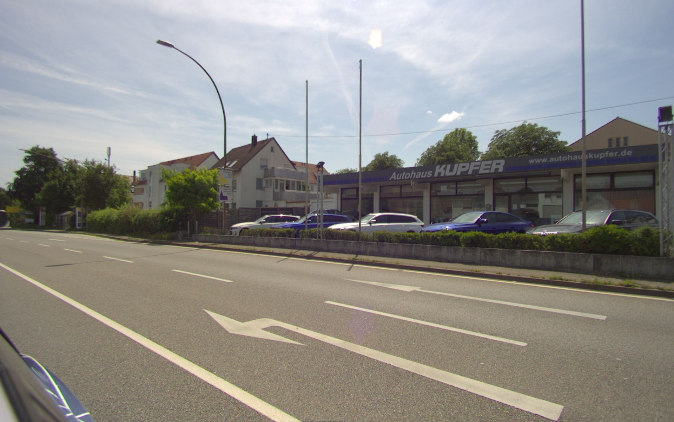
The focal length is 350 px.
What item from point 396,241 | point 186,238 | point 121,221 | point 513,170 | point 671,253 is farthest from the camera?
point 121,221

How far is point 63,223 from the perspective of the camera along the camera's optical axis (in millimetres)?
54393

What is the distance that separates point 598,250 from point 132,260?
14202mm

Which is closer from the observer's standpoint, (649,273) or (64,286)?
(649,273)

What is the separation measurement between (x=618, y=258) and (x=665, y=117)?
117 inches

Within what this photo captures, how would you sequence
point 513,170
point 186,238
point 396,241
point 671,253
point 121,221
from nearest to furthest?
point 671,253
point 396,241
point 513,170
point 186,238
point 121,221

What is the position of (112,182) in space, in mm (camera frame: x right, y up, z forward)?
(-30088, 3585, 47943)

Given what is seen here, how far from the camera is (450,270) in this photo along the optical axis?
28.7 feet

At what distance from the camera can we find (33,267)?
438 inches

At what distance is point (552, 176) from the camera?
19.1 meters

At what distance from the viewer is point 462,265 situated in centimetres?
945

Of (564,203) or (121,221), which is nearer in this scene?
(564,203)

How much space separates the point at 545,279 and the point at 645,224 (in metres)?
2.44

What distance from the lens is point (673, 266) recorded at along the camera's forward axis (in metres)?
7.00

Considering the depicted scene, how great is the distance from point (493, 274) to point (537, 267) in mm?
1544

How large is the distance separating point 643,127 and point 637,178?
112 ft

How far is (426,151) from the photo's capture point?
4708 centimetres

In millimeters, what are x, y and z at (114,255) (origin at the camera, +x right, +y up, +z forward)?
(-8966, -1849, 14478)

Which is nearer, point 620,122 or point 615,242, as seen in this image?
point 615,242

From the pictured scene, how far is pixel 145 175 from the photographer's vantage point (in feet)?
232

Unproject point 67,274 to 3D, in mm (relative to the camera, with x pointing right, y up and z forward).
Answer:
(-7214, -1724, 9559)

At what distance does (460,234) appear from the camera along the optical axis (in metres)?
10.3

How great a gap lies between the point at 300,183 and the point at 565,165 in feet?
112
